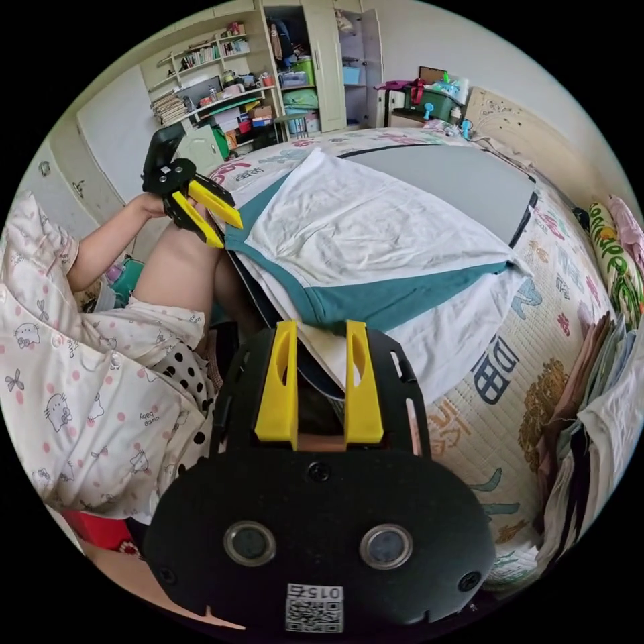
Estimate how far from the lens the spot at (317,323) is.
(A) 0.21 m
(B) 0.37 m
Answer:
(A) 0.21 m
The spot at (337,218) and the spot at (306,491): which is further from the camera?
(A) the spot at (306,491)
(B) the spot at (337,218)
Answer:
(B) the spot at (337,218)
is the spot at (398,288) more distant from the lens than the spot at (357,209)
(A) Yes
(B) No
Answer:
(B) No
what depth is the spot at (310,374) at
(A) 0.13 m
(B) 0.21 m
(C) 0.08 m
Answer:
(B) 0.21 m
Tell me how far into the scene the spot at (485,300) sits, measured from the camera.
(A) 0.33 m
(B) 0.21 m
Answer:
(B) 0.21 m
